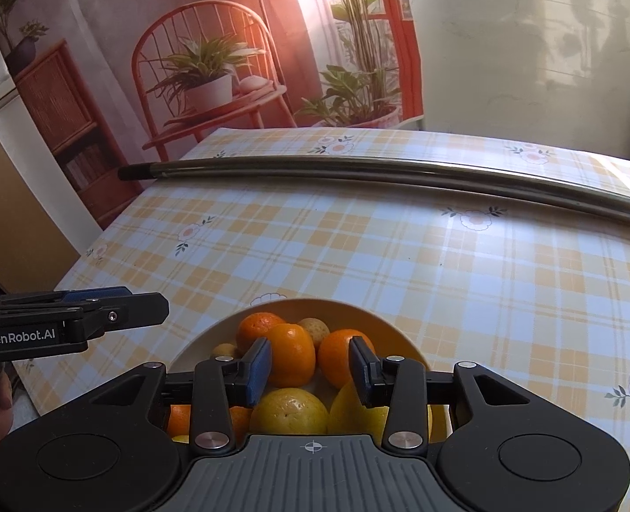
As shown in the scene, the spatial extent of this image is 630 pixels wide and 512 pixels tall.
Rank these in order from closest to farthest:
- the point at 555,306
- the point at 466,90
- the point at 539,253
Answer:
the point at 555,306, the point at 539,253, the point at 466,90

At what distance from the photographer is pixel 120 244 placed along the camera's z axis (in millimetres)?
407

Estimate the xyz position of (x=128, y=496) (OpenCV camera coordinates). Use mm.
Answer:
(-30, 39, 36)

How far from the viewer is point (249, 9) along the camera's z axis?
713mm

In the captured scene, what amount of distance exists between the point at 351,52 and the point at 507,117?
72.5 cm

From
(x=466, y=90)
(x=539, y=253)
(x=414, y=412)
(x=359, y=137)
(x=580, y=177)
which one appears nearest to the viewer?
(x=414, y=412)

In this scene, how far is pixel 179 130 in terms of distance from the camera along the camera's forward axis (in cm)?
87.0

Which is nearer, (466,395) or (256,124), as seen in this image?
(466,395)

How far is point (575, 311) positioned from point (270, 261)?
10.78 inches

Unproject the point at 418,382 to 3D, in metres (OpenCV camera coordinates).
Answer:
(0.028, 0.034, 0.081)

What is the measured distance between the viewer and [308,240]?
12.65 inches

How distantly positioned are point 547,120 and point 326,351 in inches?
55.89

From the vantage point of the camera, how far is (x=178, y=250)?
361 mm

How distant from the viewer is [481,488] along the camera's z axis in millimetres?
40

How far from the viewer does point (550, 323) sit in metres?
0.196

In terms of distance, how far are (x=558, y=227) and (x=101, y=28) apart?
1.051 metres

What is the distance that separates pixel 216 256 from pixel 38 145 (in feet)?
2.983

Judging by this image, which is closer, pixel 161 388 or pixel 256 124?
pixel 161 388

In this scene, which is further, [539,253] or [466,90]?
[466,90]

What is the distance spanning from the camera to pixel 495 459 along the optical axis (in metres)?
0.046

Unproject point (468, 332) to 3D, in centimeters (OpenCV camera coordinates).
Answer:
(11.0, 5.4, 21.4)

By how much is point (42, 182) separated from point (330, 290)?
1101 mm

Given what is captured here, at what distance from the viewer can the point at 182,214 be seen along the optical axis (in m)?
0.417
